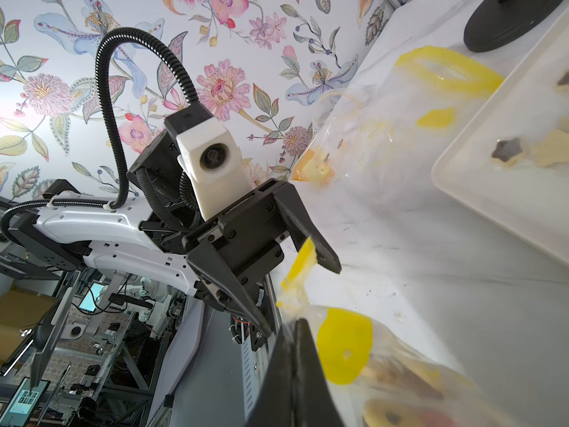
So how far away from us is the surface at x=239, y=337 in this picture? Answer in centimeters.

56.7

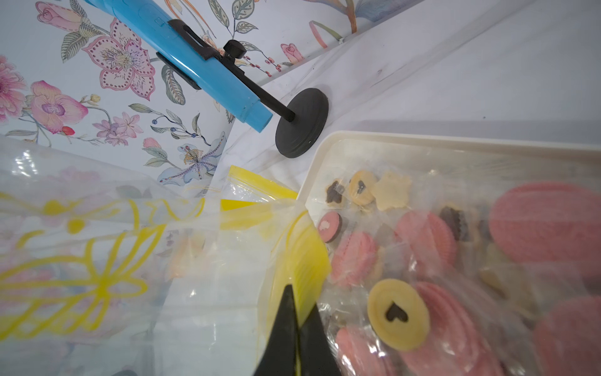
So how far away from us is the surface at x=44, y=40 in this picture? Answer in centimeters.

46.0

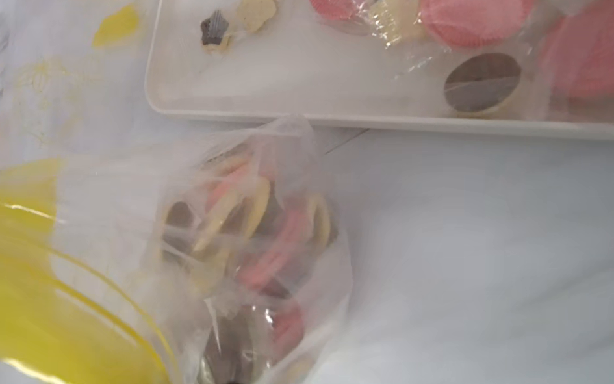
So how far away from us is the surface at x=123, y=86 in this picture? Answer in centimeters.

36.0

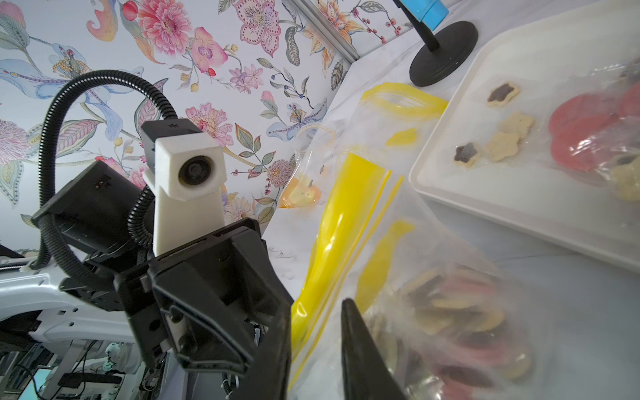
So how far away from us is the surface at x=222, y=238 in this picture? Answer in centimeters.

15.8

